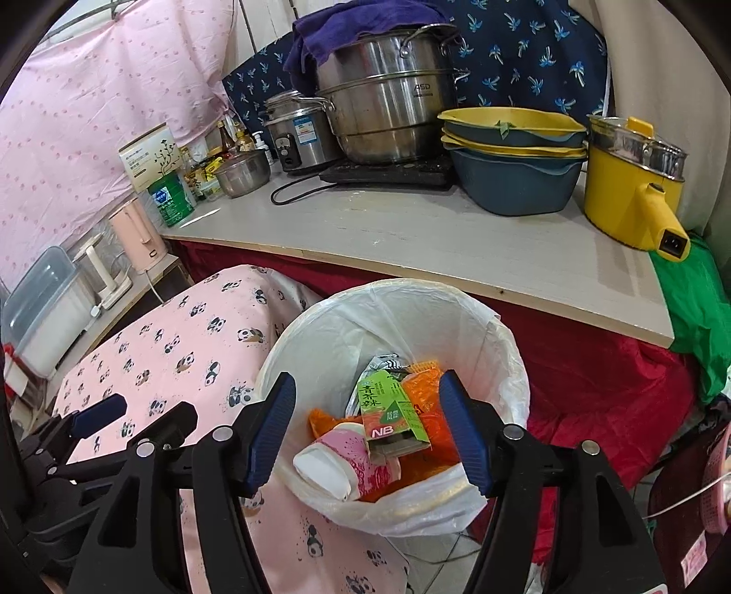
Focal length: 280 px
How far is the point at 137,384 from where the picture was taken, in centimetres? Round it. 32 cm
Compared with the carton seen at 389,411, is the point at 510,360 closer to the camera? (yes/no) Yes
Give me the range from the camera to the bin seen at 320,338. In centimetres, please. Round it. 33 cm
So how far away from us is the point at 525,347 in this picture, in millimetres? 423 mm
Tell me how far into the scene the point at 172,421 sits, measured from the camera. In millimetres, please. 114 mm
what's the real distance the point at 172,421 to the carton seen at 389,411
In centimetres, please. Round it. 20 cm
